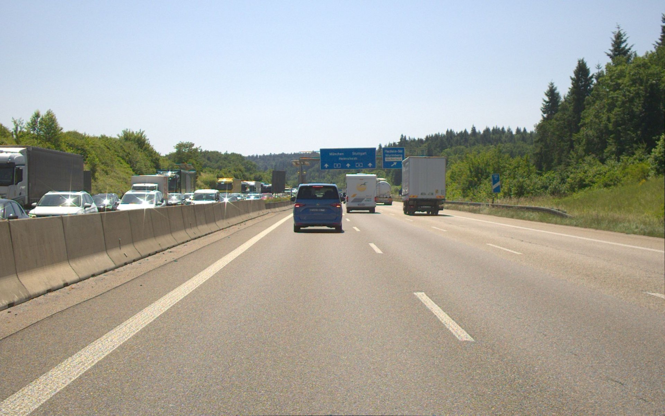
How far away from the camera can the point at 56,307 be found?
15466mm

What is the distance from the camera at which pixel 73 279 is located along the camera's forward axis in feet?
63.4

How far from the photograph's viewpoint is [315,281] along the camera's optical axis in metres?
19.9

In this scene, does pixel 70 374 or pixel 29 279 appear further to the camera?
pixel 29 279

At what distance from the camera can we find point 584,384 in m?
9.50

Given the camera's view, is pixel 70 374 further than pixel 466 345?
No

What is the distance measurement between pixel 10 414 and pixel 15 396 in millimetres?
712

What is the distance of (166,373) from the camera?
991 centimetres

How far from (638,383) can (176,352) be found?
4.29m

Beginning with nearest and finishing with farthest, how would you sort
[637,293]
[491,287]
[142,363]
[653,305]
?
1. [142,363]
2. [653,305]
3. [637,293]
4. [491,287]

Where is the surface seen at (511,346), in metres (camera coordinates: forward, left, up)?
(11.80, -1.80, -1.41)

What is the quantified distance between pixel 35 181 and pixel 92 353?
50.5 meters

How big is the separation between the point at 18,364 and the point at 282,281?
381 inches

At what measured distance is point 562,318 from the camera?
14.4m

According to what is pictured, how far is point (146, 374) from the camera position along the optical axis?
9.85 metres

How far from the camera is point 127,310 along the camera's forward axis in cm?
1504

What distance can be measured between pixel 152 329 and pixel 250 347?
199 cm

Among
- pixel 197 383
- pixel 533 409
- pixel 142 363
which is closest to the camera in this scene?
pixel 533 409

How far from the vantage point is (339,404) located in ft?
27.8

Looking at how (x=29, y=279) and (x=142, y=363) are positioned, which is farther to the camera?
(x=29, y=279)

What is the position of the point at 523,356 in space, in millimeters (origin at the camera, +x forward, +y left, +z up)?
(11031, -1798, -1406)

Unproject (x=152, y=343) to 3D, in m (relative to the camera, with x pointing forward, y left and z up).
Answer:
(11.91, 1.78, -1.39)

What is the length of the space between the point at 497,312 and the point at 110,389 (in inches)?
278
